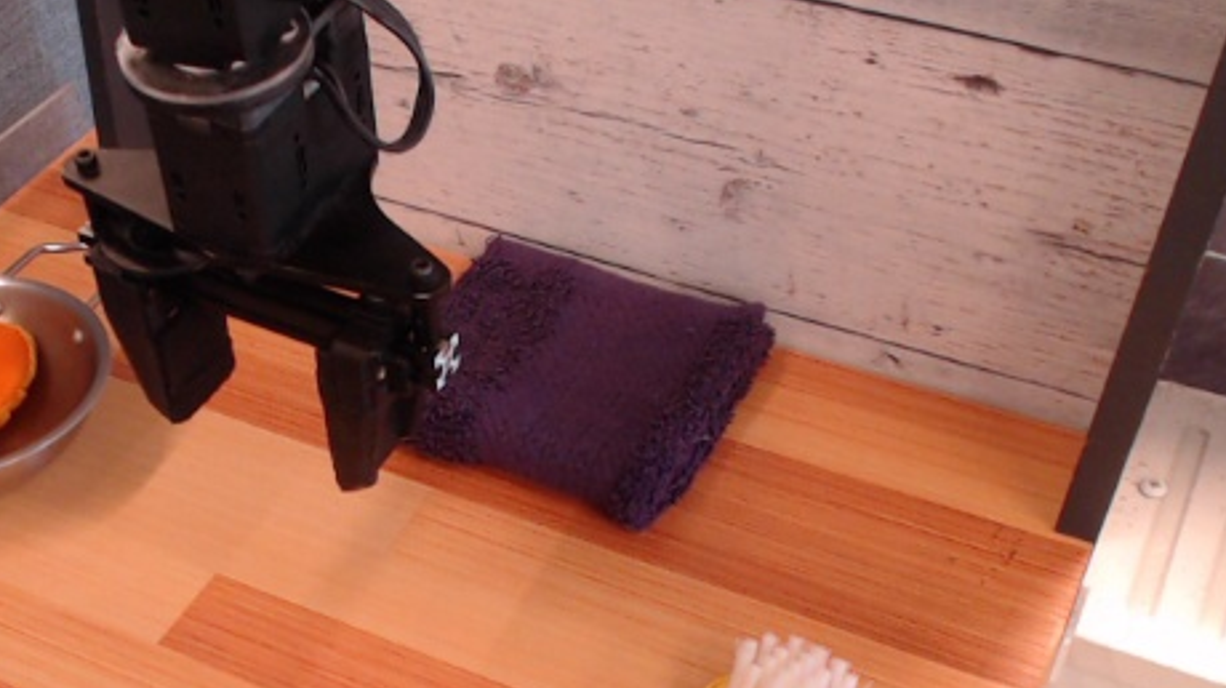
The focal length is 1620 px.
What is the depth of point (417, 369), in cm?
36.0
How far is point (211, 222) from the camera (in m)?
0.35
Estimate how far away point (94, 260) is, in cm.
38.0
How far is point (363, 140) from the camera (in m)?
0.37
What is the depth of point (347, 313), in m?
0.36
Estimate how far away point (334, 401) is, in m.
0.37
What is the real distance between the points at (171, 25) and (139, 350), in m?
0.10
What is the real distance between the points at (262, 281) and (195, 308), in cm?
3.5
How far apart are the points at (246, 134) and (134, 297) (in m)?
0.07
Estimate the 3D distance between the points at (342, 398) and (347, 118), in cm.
6.2
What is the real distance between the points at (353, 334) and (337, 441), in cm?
3.4
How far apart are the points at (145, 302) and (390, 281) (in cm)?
7.2
